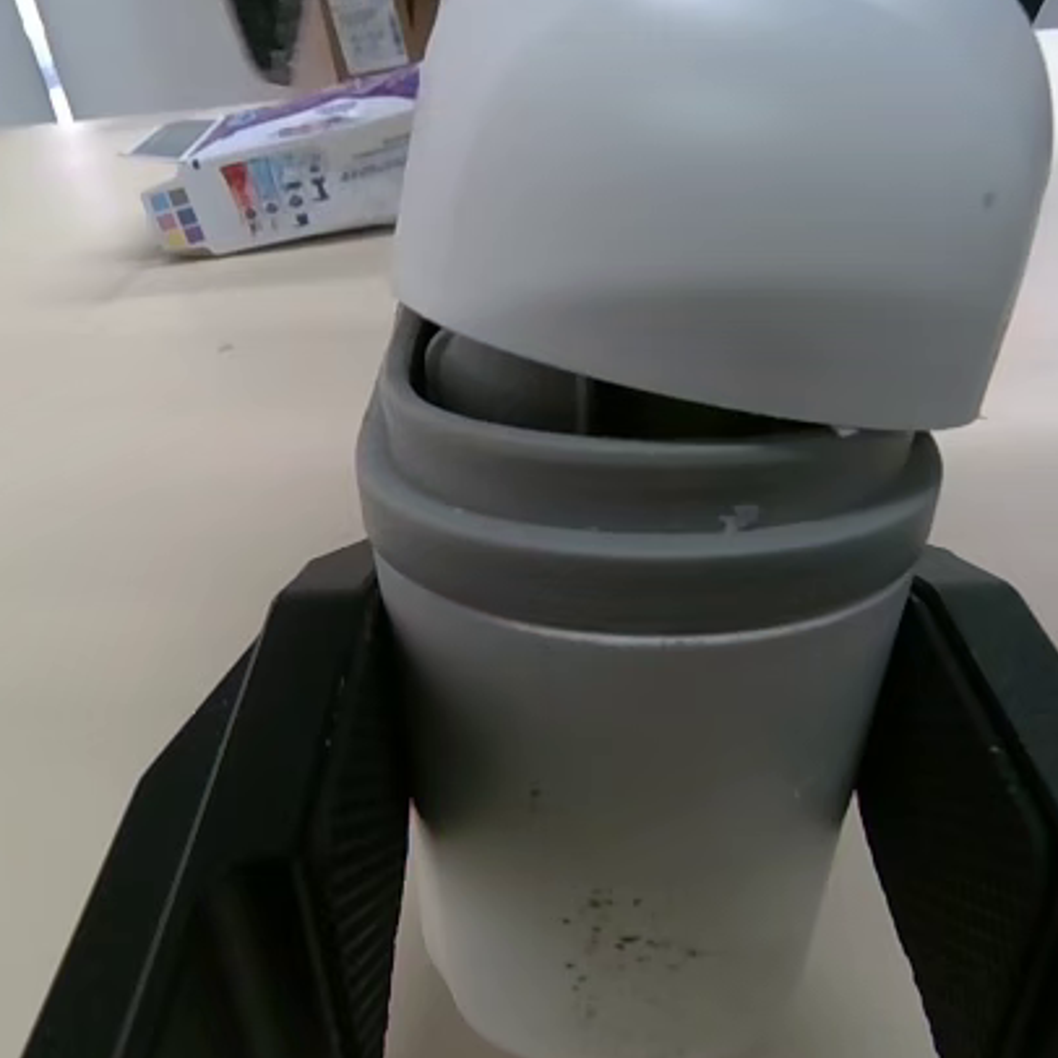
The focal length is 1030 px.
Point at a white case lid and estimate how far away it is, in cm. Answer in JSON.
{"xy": [728, 165], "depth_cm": 5.8}
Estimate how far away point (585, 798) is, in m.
0.07
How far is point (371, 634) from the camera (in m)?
0.08
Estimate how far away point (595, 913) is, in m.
0.08
